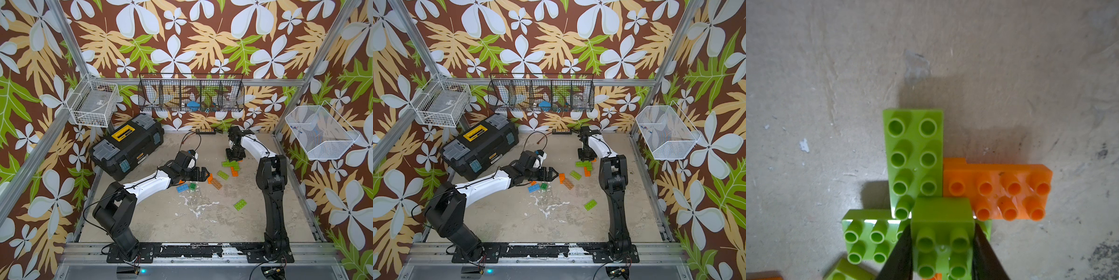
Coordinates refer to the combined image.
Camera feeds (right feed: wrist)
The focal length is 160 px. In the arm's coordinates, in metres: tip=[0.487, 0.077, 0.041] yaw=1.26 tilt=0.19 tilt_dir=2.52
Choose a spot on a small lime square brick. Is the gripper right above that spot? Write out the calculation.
Small lime square brick: at (942, 237)
Going straight down, the gripper lands at: (940, 233)
Gap right in the image ≈ 0.000 m
Gap up in the image ≈ 0.010 m (measured in the arm's xy plane; from this camera angle, the point appears below the landing spot)
Image right, in the arm's axes = (cos(yaw), sin(yaw)) = (cos(1.26), sin(1.26)) = (0.306, 0.952)
Image up, in the arm's axes = (-sin(yaw), cos(yaw)) = (-0.952, 0.306)
Move = gap right * image right + gap up * image up = 0.000 * (0.306, 0.952) + 0.010 * (-0.952, 0.306) = (-0.010, 0.003) m
Goal = tip + move = (0.487, 0.077) + (-0.010, 0.003) = (0.477, 0.080) m
Length of the move = sqrt((-0.010)^2 + 0.003^2) = 0.010 m
Lined up (within 0.02 m)? 0.010 < 0.02, so yes
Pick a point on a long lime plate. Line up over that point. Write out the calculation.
Long lime plate: at (914, 158)
Going straight down, the gripper lands at: (940, 233)
Gap right in the image ≈ -0.014 m
Gap up in the image ≈ 0.043 m
Image right, in the arm's axes = (cos(yaw), sin(yaw)) = (cos(1.26), sin(1.26)) = (0.306, 0.952)
Image up, in the arm's axes = (-sin(yaw), cos(yaw)) = (-0.952, 0.306)
Move = gap right * image right + gap up * image up = -0.014 * (0.306, 0.952) + 0.043 * (-0.952, 0.306) = (-0.045, 0.000) m
Goal = tip + move = (0.487, 0.077) + (-0.045, 0.000) = (0.442, 0.077) m
Length of the move = sqrt((-0.045)^2 + 0.000^2) = 0.045 m
Lined up already (within 0.02 m)? 0.045 >= 0.02, so no
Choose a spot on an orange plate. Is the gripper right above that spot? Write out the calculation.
Orange plate: at (996, 190)
Going straight down, the gripper lands at: (940, 233)
Gap right in the image ≈ 0.033 m
Gap up in the image ≈ 0.023 m
Image right, in the arm's axes = (cos(yaw), sin(yaw)) = (cos(1.26), sin(1.26)) = (0.306, 0.952)
Image up, in the arm's axes = (-sin(yaw), cos(yaw)) = (-0.952, 0.306)
Move = gap right * image right + gap up * image up = 0.033 * (0.306, 0.952) + 0.023 * (-0.952, 0.306) = (-0.012, 0.038) m
Goal = tip + move = (0.487, 0.077) + (-0.012, 0.038) = (0.475, 0.115) m
Length of the move = sqrt((-0.012)^2 + 0.038^2) = 0.040 m
Lined up (within 0.02 m)? 0.040 >= 0.02, so no
